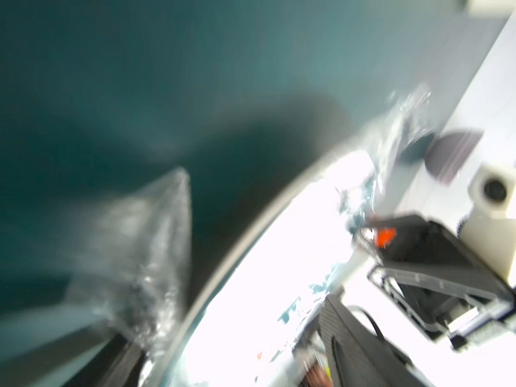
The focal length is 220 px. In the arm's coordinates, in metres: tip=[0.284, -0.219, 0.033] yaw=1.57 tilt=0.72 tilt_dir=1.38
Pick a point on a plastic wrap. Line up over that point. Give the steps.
Plastic wrap: at (138, 301)
Where the gripper would land: (211, 273)
Offset right in the image ≈ -0.033 m
Offset up in the image ≈ 0.014 m (as if seen from straight overhead; perspective puts the point's pixel below the landing spot)
Image right, in the arm's axes = (cos(yaw), sin(yaw)) = (cos(1.57), sin(1.57)) = (0.001, 1.000)
Image up, in the arm's axes = (-sin(yaw), cos(yaw)) = (-1.000, 0.001)
Move = offset right × image right + offset up × image up = -0.033 × (0.001, 1.000) + 0.014 × (-1.000, 0.001) = (-0.014, -0.033) m
New position = tip + move = (0.284, -0.219) + (-0.014, -0.033) = (0.270, -0.252) m
Length of the move = √((-0.014)² + (-0.033)²) = 0.036 m
Lined up before the move (within 0.02 m)? 0.036 ≥ 0.02, so no
